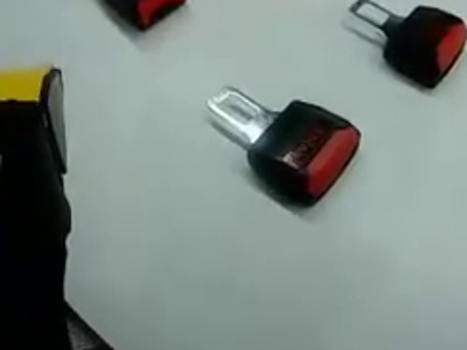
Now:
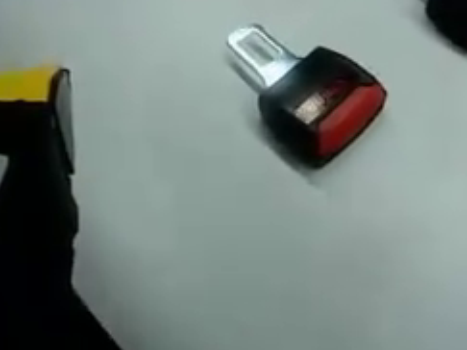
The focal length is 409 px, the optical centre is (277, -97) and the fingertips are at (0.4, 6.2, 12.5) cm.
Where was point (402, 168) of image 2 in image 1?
[383, 197]
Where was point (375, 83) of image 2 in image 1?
[349, 126]
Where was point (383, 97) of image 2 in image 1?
[358, 137]
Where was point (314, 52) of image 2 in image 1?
[290, 106]
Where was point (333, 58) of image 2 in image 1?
[308, 109]
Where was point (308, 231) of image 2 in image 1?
[310, 261]
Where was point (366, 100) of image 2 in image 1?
[344, 142]
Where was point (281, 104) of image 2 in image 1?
[269, 155]
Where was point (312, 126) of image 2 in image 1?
[301, 171]
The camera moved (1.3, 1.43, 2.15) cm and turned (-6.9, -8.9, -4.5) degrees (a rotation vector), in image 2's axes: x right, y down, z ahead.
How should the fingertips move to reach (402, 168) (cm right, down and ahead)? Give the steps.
Match in image 1: (383, 197)
Lens distortion: too large to triangulate
Depth by eye ≈ 16.4 cm
Right of the camera ≈ 6.2 cm
Down from the camera ≈ 13.1 cm
From the fingertips = (right, down, depth) - fingertips = (6.2, 13.1, 16.4) - (0.4, 6.2, 12.5) = (5.8, 6.9, 3.9) cm
Between the fingers? no
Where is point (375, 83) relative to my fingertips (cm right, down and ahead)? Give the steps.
Match in image 1: (349, 126)
Lens distortion: too large to triangulate
Depth by eye ≈ 17.9 cm
Right of the camera ≈ 4.7 cm
Down from the camera ≈ 8.7 cm
From the fingertips = (right, down, depth) - fingertips = (4.7, 8.7, 17.9) - (0.4, 6.2, 12.5) = (4.3, 2.5, 5.4) cm
Between the fingers? no
